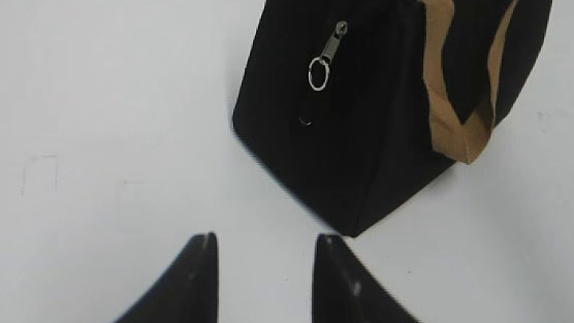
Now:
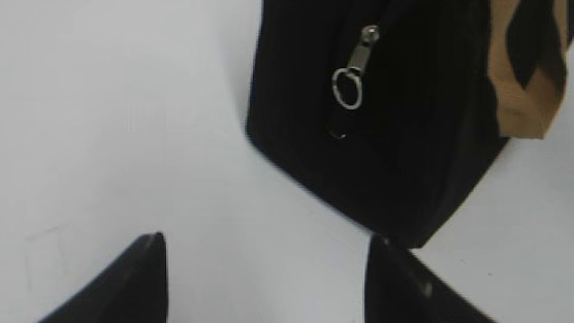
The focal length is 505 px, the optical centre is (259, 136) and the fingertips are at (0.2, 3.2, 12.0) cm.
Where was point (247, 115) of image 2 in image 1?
[236, 99]
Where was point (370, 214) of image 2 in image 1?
[319, 198]
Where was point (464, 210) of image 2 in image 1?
[398, 216]
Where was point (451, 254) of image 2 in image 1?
[380, 248]
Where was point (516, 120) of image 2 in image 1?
[445, 133]
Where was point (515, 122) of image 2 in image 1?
[444, 135]
